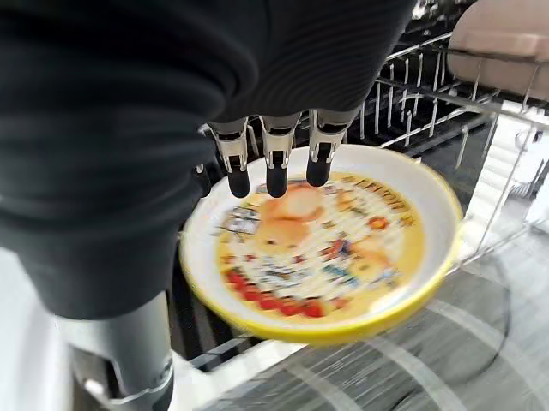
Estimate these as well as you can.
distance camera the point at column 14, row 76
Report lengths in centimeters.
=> Maybe 3.9 cm.
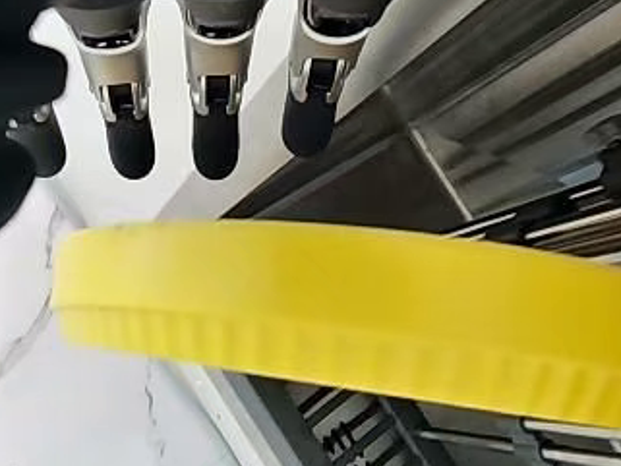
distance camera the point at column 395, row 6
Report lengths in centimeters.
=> Maybe 19.4 cm.
